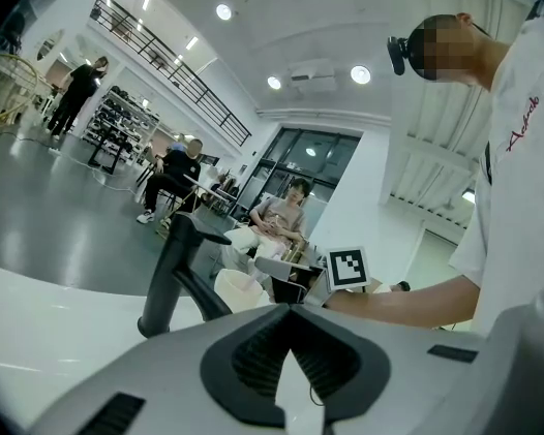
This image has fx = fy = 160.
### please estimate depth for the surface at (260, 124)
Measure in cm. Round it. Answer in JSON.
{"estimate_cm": 630}

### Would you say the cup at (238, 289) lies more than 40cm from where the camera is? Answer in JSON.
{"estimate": false}

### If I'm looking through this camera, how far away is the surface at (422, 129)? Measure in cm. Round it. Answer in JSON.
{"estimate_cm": 125}

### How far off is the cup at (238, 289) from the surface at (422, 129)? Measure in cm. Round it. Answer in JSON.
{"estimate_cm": 243}

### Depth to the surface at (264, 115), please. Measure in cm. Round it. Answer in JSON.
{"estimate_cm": 606}

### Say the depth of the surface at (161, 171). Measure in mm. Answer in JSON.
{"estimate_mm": 1669}

